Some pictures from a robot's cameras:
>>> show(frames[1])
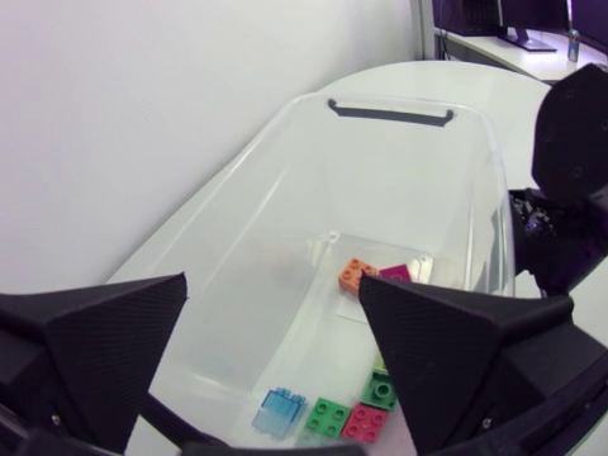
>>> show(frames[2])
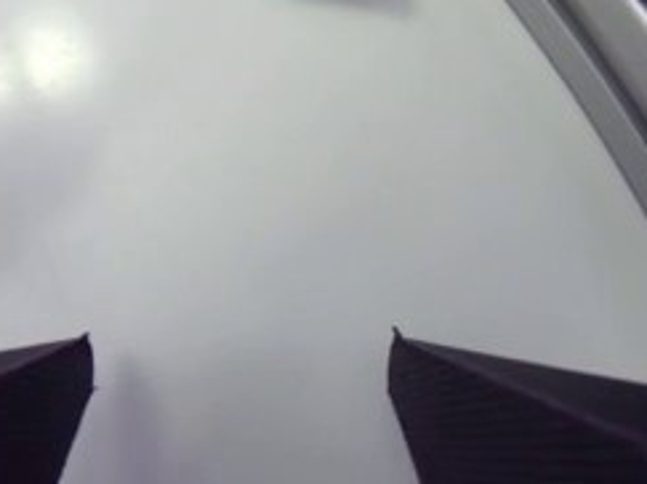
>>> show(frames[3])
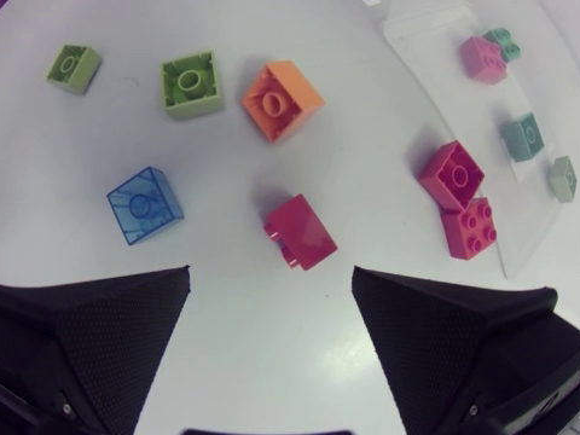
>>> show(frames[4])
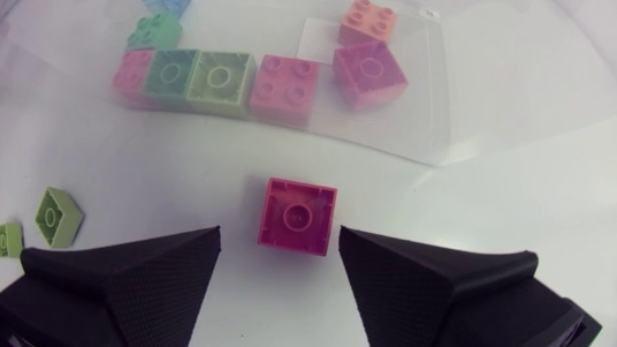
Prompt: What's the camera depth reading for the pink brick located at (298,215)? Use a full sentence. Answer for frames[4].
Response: Looking through the camera, the pink brick located at (298,215) is about 121 millimetres away.

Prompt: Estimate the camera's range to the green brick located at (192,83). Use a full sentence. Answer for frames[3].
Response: Measured from the camera, the green brick located at (192,83) is 138 millimetres away.

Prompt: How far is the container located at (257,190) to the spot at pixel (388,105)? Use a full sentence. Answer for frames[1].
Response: The segment joining the container located at (257,190) and the spot at pixel (388,105) has a length of 143 millimetres.

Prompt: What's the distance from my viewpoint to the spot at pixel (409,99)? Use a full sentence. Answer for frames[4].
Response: The distance from the camera to the spot at pixel (409,99) is 156 millimetres.

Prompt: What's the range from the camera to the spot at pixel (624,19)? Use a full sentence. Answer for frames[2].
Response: The spot at pixel (624,19) has a depth from the camera of 122 millimetres.

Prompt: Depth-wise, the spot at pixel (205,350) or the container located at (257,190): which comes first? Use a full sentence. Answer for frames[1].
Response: Depth-wise, of the spot at pixel (205,350) and the container located at (257,190), the nearer is the spot at pixel (205,350).

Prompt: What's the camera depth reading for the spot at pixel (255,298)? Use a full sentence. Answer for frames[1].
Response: Looking through the camera, the spot at pixel (255,298) is about 241 millimetres away.

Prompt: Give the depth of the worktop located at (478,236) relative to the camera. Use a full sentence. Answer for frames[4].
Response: The worktop located at (478,236) is at a depth of 140 millimetres.

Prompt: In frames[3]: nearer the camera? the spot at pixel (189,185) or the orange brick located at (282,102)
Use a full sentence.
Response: The spot at pixel (189,185) and the orange brick located at (282,102) differ in depth, and the closer of them is the orange brick located at (282,102).

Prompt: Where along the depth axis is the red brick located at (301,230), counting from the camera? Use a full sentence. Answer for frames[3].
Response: The z-distance from the camera to the red brick located at (301,230) is 126 millimetres.

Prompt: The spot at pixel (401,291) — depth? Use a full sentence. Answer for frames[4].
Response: The spot at pixel (401,291) sits 66 millimetres from the camera.

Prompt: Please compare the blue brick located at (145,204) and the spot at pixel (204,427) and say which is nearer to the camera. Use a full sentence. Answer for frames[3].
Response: Comparing how far the blue brick located at (145,204) and the spot at pixel (204,427) are from the camera, the nearer is the blue brick located at (145,204).

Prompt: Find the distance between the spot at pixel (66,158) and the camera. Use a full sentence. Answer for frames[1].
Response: The spot at pixel (66,158) is at a depth of 280 millimetres.

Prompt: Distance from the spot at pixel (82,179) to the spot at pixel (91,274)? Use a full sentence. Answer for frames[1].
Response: The real-world distance between the spot at pixel (91,274) and the spot at pixel (82,179) is approximately 155 millimetres.

